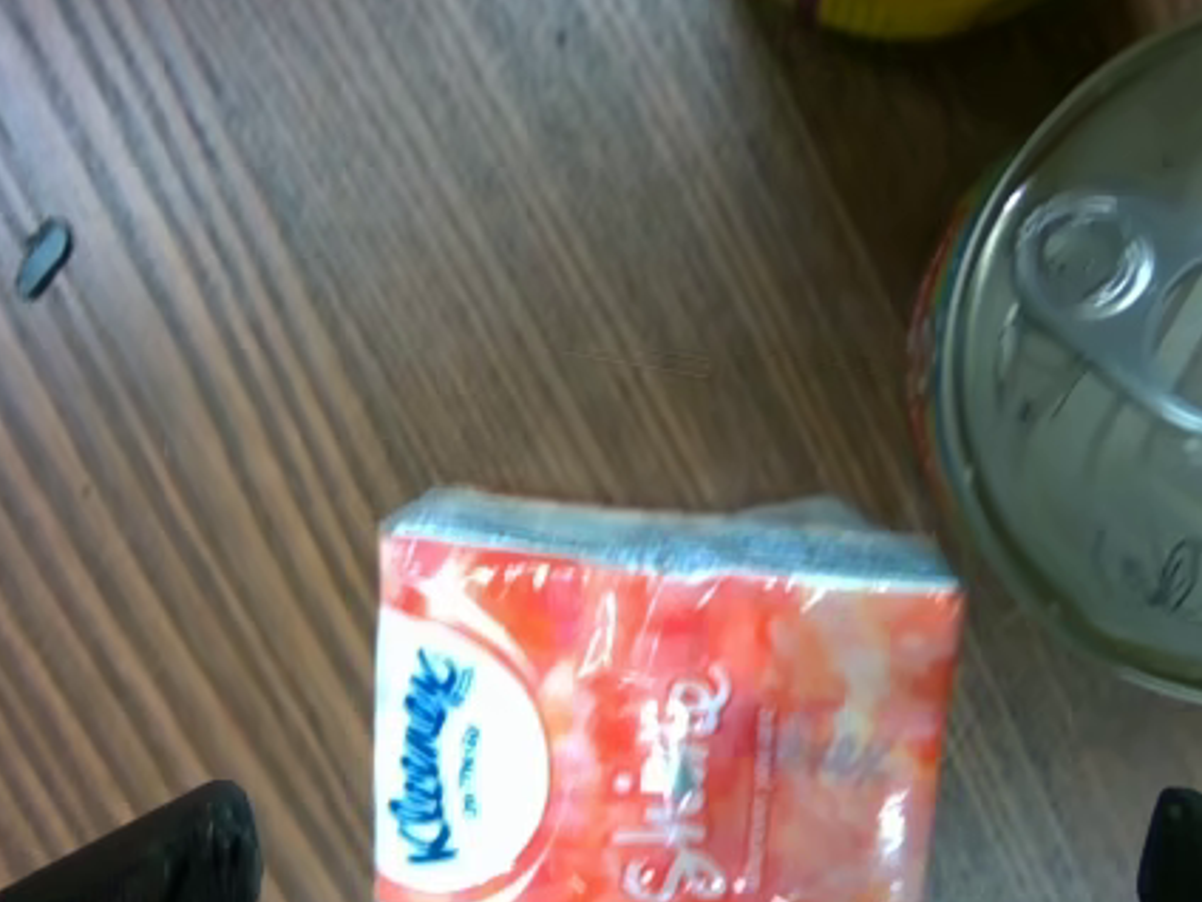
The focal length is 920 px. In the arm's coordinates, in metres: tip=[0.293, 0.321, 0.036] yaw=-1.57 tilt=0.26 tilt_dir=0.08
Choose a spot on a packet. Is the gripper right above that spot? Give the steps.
Packet: pixel (661, 676)
Spot straight below the gripper: (707, 669)
Error right in the picture ≈ -0.005 m
Error up in the picture ≈ 0.008 m
Picture right, in the arm's axes = (cos(yaw), sin(yaw)) = (cos(-1.57), sin(-1.57)) = (0.001, -1.000)
Picture up, in the arm's axes = (-sin(yaw), cos(yaw)) = (1.000, 0.001)
Move = error right * picture right + error up * picture up = -0.005 * (0.001, -1.000) + 0.008 * (1.000, 0.001) = (0.008, 0.005) m
New position = tip + move = (0.293, 0.321) + (0.008, 0.005) = (0.301, 0.326) m
Distance to move = sqrt(0.008^2 + 0.005^2) = 0.009 m
Lined up (within 0.02 m)? 0.009 < 0.02, so yes
